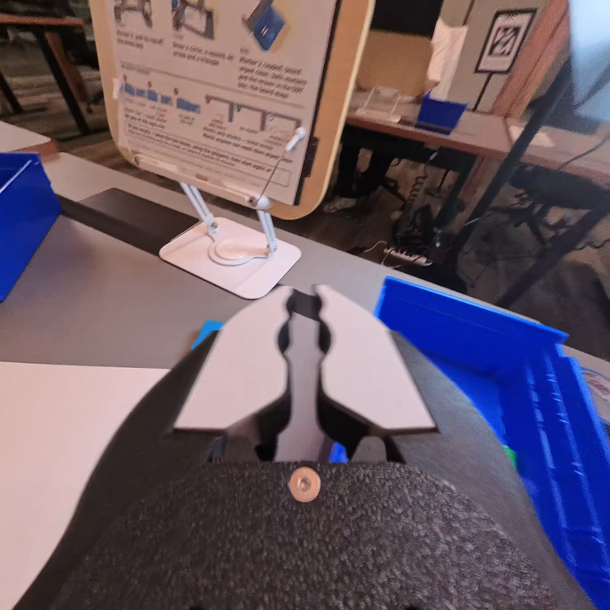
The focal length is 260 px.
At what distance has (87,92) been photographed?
124.57 inches

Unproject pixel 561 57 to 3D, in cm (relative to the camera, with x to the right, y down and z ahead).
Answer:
(158.8, -153.1, 158.4)

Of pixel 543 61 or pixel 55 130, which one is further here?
pixel 55 130

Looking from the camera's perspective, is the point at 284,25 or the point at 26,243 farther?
the point at 26,243

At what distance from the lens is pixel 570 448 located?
235 millimetres

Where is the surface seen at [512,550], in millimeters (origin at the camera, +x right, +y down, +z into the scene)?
(34, 40, 42)

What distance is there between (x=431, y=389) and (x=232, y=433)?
5.5 cm

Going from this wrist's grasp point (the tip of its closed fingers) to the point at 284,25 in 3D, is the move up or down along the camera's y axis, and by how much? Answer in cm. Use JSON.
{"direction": "up", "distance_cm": 25.6}

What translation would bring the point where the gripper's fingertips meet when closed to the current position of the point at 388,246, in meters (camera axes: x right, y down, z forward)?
(0.547, -0.372, 1.526)

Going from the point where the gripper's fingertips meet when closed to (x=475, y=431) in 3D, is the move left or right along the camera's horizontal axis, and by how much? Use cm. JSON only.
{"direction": "right", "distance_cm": 4.2}

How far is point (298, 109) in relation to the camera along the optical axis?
267 mm

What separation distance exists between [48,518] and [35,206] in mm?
490

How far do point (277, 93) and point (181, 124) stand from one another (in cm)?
13.8

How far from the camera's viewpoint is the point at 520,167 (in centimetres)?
156.5

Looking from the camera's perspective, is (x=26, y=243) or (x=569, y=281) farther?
(x=569, y=281)

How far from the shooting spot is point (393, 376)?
77mm

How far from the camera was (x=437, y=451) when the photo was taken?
0.06m

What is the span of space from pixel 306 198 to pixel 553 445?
363 millimetres

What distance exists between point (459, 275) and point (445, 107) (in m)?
0.89

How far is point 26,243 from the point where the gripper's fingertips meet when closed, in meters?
0.55

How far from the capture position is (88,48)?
2.73 m

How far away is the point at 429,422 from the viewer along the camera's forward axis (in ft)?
0.21

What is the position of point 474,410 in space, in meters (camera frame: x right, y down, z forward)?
(0.045, 0.028, 0.068)

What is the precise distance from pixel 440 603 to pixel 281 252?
0.49 m

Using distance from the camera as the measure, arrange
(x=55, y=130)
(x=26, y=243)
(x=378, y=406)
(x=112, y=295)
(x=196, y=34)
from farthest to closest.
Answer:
(x=55, y=130), (x=26, y=243), (x=112, y=295), (x=196, y=34), (x=378, y=406)

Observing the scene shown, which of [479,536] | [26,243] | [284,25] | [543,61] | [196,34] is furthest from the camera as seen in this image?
[543,61]

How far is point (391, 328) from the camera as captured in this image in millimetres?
377
